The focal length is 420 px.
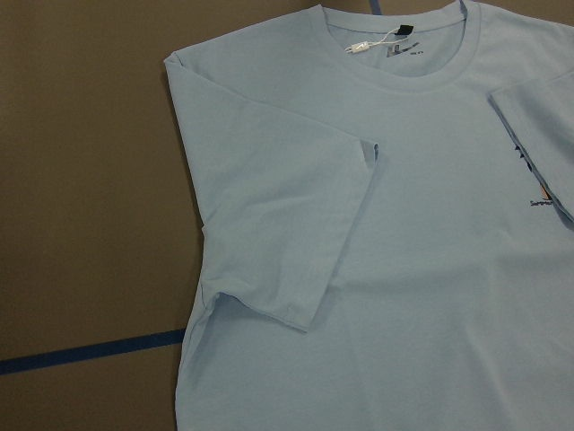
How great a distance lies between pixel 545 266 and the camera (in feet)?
1.216

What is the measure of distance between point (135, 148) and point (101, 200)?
54 millimetres

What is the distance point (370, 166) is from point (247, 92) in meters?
0.136

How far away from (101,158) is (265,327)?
7.83 inches

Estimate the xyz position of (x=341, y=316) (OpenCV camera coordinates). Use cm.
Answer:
(4.3, 7.9, 33.5)

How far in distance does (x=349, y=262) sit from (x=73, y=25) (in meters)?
0.341

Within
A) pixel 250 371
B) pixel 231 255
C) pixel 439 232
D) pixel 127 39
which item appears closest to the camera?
pixel 250 371

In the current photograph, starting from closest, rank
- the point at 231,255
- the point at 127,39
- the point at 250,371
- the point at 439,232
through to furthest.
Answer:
the point at 250,371 < the point at 231,255 < the point at 439,232 < the point at 127,39

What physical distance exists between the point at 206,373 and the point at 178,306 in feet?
0.181

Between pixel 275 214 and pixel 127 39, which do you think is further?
pixel 127 39

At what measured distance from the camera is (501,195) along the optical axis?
39.2 centimetres

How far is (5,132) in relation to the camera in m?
0.355

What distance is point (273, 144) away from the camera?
1.250 feet

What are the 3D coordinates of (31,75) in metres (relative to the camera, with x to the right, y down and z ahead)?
(-0.231, -0.128, 0.375)

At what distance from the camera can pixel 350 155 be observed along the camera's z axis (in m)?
0.386

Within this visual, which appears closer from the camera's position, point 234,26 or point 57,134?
point 57,134

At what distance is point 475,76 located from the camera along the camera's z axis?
1.424 feet

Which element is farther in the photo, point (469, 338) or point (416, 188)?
point (416, 188)

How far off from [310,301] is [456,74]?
0.930 feet

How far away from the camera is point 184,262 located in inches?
13.27

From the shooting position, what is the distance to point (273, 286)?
338 mm

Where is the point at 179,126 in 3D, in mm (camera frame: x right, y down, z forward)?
(-97, -83, 376)

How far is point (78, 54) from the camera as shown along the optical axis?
388 mm
